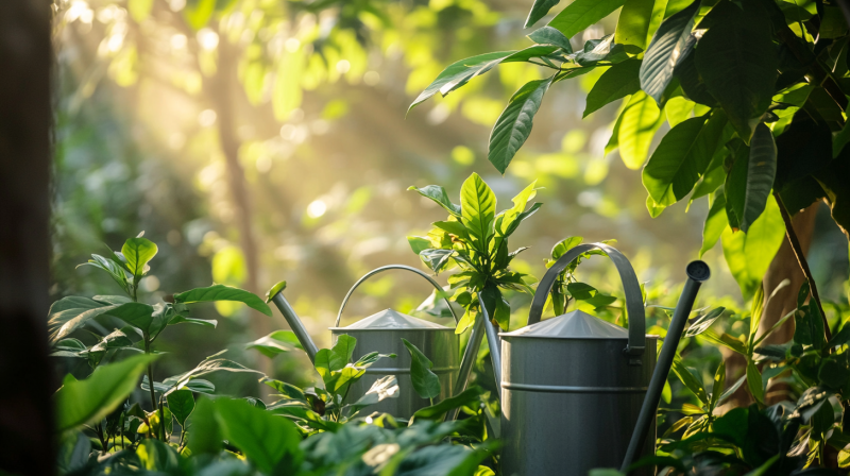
Operator: Can you see whether the conical lid seen at x=573, y=328 or the tree trunk seen at x=236, y=177 is farther from the camera?
Robot: The tree trunk.
Operator: depth of the green plant seen at x=477, y=248
(in inches)
Robot: About 43.3 inches.
